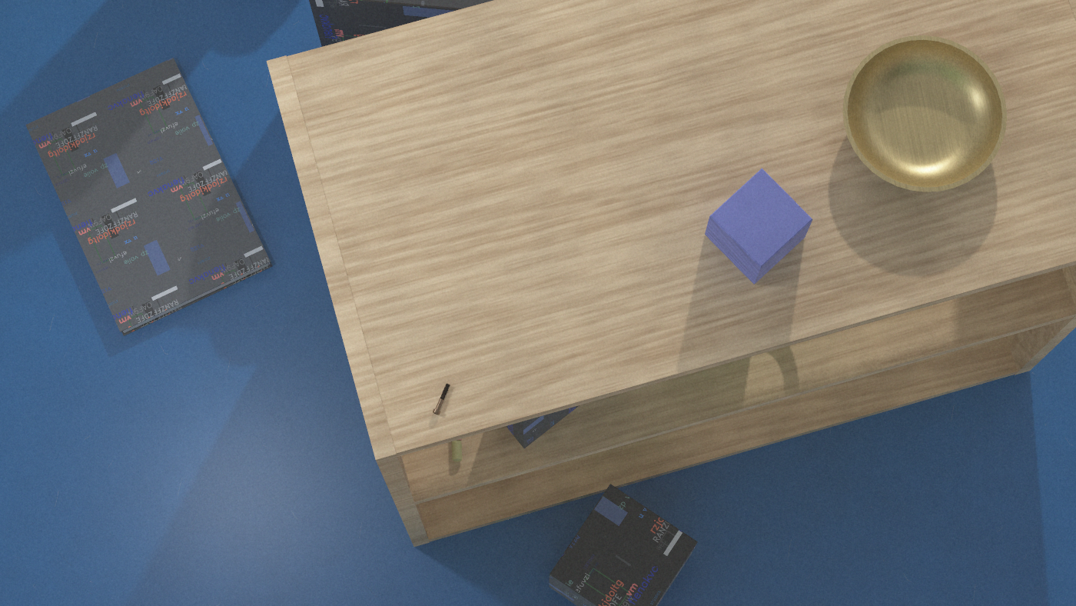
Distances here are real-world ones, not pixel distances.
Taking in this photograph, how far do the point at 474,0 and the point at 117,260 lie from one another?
1.261 ft

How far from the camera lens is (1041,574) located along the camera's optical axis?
1.812m

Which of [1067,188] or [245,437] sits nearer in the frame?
[1067,188]

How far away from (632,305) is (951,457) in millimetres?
515

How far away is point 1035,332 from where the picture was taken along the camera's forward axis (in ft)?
5.753

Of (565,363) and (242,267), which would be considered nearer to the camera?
(565,363)

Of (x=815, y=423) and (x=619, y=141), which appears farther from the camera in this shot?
(x=815, y=423)

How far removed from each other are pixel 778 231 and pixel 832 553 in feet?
1.662

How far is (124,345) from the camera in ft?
6.089

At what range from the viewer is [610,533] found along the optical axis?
172.8 centimetres

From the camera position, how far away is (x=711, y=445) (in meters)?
1.823

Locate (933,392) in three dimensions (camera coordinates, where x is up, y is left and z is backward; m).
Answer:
(-0.073, -0.321, -1.833)

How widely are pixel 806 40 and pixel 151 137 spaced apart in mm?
652

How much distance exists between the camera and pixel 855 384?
183.4 centimetres

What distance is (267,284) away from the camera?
186.8 cm

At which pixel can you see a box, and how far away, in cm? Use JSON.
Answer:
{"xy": [621, 555], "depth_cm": 172.4}

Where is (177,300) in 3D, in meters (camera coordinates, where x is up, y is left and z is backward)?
(0.002, 0.295, -1.847)

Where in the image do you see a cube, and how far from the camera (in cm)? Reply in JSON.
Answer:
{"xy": [758, 226], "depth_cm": 138.3}

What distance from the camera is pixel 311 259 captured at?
1.872 metres
